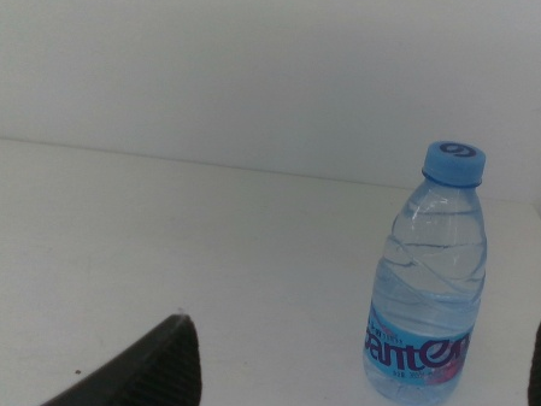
Question: Ignoring left-right and up-down, how far ahead of the fingers along the tool axis is the round blue cap at [454, 162]? Use m. No need to be exact. Number only.
Answer: 0.17

Question: Need the left-right offset of the round blue cap at [454, 162] wrt the fingertips. Use m. No need to be exact. Number only. Use signs: + is right.
Answer: 0.05

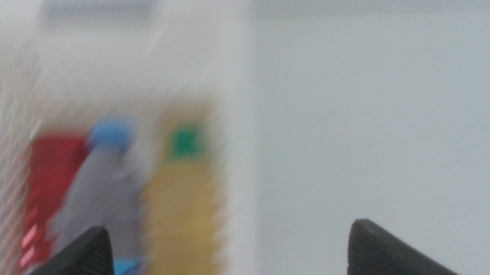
Question: Ignoring left-right and up-down, how far ahead of the fingers along the tool axis is the red can at [50, 192]? Use m. No need to be exact. Number only.
Answer: 0.19

Question: Need the left-right offset of the red can at [50, 192] wrt the fingertips. Use m. No need to be exact. Number only. Positive means right.
Answer: -0.14

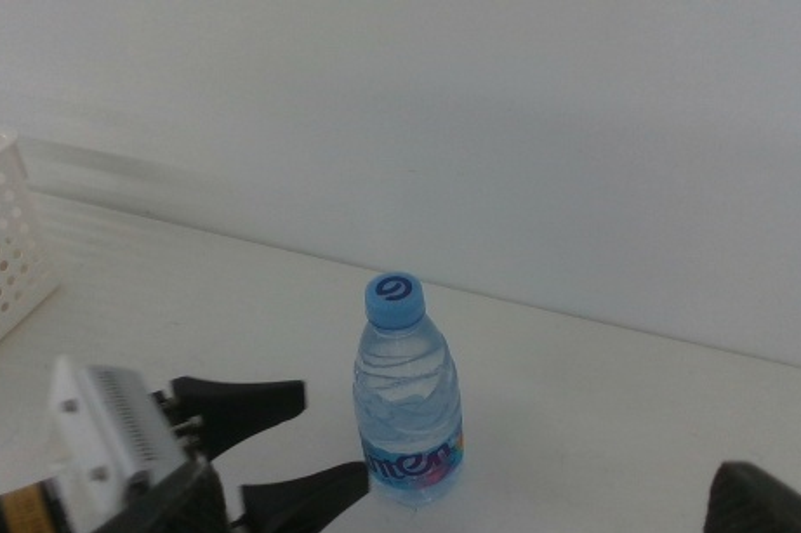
Question: Ignoring left-right and up-down, how far ahead of the fingers along the tool axis is the whole bottle at [409, 398]? Use m. No need to be exact. Number only.
Answer: 0.30

